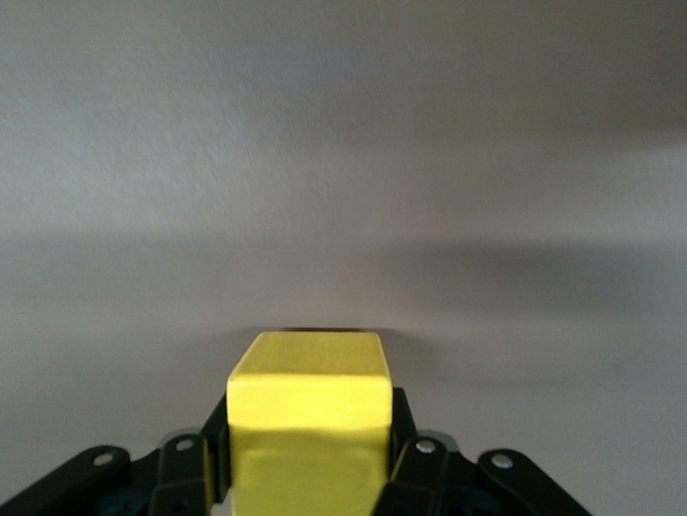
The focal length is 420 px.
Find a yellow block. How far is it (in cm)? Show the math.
Position in the image: (308, 392)
Edge pixels: (230, 424), (390, 424)
Size in the image = 390 - 230 = 160 px
Actual size ≈ 4.8 cm
Distance from the camera = focal length × actual size / size in the image = 420 × 4.8 / 160 = 12.6 cm
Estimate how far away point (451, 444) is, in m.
0.116
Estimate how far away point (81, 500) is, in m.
0.096
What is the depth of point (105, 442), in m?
0.186
